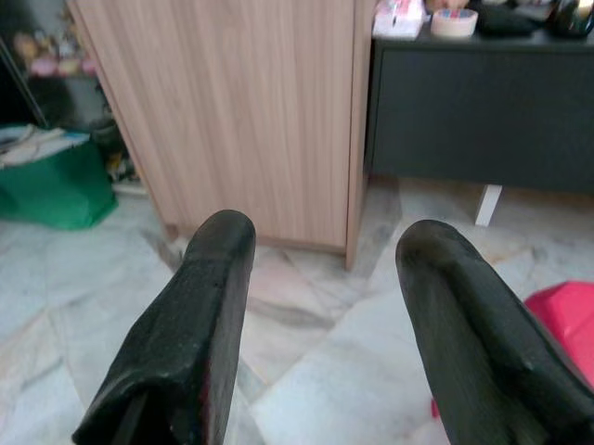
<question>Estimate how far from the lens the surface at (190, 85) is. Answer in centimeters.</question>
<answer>78.6 centimeters, roughly.</answer>
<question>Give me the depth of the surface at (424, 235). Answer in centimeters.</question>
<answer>Looks like 9.4 centimeters.</answer>
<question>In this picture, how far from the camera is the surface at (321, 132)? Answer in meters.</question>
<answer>0.789 meters.</answer>
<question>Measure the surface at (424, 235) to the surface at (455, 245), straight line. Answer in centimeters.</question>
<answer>Roughly 1.0 centimeters in a straight line.</answer>
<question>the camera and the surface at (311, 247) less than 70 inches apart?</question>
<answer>yes</answer>
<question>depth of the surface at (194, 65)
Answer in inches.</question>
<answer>29.6 inches, roughly.</answer>
